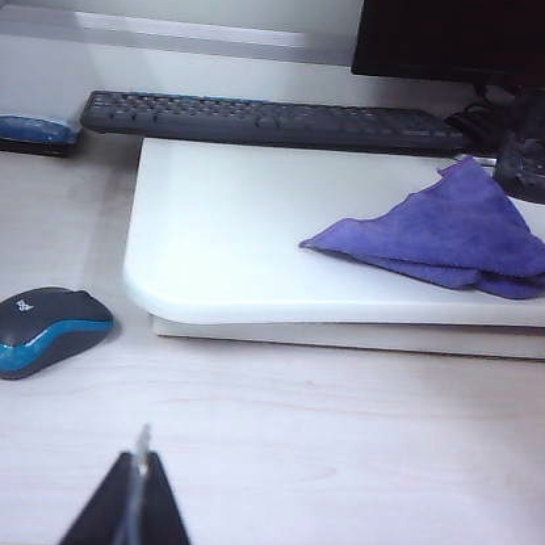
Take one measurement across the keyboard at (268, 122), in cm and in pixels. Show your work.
Real size: about 43.8 cm
Opposite edges: (83, 111), (462, 135)
Size in pixels = sqrt((462 - 83)^2 + (135 - 111)^2) = 380 px
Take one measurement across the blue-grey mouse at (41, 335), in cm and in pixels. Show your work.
Real size: about 4.9 cm
Opposite edges: (23, 293), (54, 363)
Size in pixels = sqrt((54 - 23)^2 + (363 - 293)^2) = 77 px
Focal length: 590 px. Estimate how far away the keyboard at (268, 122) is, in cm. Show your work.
Distance from the camera = focal length * real size / size in pixels = 590 * 43.8 / 380 = 68.0 cm
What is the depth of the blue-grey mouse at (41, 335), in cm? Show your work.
Distance from the camera = focal length * real size / size in pixels = 590 * 4.9 / 77 = 37.5 cm
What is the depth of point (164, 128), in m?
0.664
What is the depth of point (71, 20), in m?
0.759
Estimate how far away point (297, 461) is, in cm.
33.9
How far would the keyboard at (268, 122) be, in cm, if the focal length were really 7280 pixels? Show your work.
Distance from the camera = focal length * real size / size in pixels = 7280 * 43.8 / 380 = 839.1 cm
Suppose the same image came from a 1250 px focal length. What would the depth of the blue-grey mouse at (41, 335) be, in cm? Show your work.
Distance from the camera = focal length * real size / size in pixels = 1250 * 4.9 / 77 = 79.5 cm
